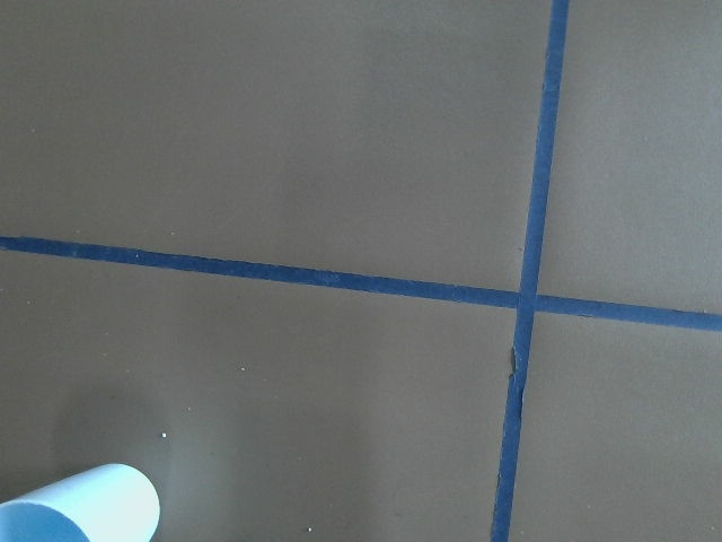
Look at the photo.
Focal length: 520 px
distance camera to the point at (696,365) (inches): 12
straight-line distance the point at (530,18) to the point at (623,308) (inches): 7
distance from the point at (360,378) to the point at (51,117) (inches): 10
the point at (623,308) depth from viewpoint (inches): 12
camera-to-point at (360,378) distance (inches): 13
